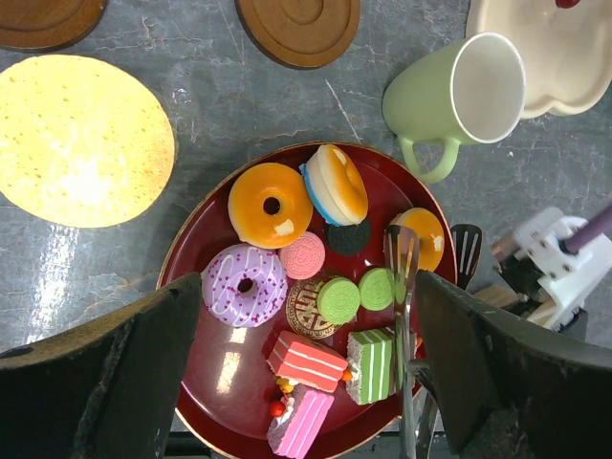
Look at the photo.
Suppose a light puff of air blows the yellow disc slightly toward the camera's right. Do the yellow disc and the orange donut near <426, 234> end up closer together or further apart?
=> closer together
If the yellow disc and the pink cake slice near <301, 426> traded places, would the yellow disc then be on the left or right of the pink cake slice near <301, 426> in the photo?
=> right
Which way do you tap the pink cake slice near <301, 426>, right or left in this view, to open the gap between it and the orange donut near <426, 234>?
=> left
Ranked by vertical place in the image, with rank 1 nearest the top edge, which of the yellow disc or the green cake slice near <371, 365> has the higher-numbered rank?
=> the green cake slice
